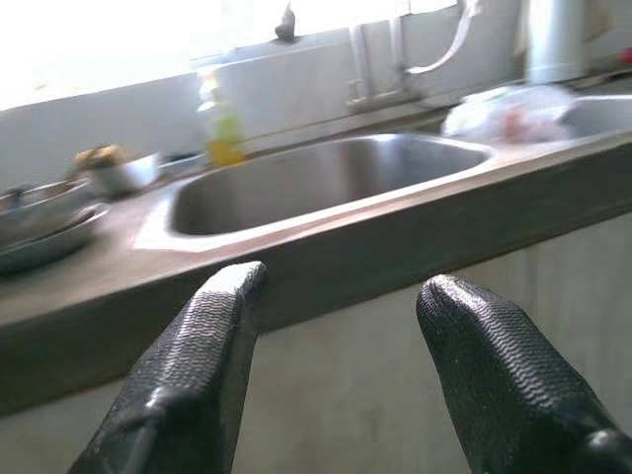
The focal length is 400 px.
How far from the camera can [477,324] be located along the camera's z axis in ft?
0.244

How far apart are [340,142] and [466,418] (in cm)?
79.3

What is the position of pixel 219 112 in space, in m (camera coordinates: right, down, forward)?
(-0.187, -0.239, 0.766)

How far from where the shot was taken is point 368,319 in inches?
16.44

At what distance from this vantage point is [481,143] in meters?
0.576

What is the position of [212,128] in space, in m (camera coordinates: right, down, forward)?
(-0.201, -0.208, 0.770)

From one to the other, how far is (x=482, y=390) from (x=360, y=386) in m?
0.410

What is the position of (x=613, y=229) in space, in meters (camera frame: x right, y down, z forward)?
(0.347, -0.009, 0.465)

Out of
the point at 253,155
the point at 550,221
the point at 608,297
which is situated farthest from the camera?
the point at 253,155

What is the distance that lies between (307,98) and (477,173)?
20.77 inches

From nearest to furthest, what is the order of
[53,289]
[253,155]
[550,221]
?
[53,289], [550,221], [253,155]

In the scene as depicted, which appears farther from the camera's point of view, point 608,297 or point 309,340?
point 608,297

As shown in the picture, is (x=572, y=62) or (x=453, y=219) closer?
(x=453, y=219)

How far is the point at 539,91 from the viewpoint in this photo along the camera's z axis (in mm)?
571

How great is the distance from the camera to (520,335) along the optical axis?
6.8 cm

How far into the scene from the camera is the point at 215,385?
0.198 feet

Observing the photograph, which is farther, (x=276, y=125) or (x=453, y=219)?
(x=276, y=125)

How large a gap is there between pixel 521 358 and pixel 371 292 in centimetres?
32.7

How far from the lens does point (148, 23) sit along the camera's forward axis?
838mm

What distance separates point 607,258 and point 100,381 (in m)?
0.566

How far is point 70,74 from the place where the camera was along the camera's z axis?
85.0 cm

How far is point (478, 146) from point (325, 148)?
13.82 inches

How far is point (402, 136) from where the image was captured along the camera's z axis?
0.753 meters
